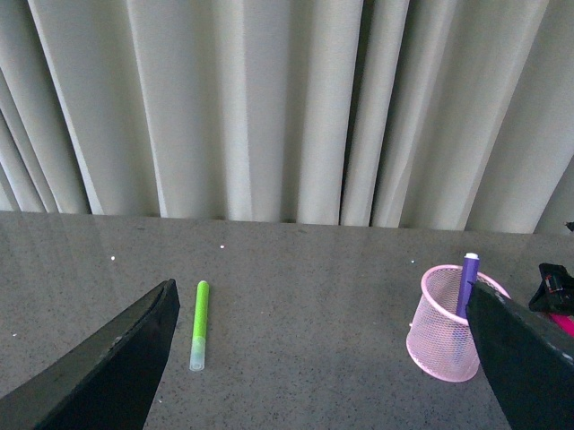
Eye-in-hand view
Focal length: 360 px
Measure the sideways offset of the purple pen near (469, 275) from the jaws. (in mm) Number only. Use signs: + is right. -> +192
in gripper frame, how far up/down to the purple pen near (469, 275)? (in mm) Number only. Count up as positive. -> -179
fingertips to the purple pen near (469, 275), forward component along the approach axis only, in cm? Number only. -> 23.1
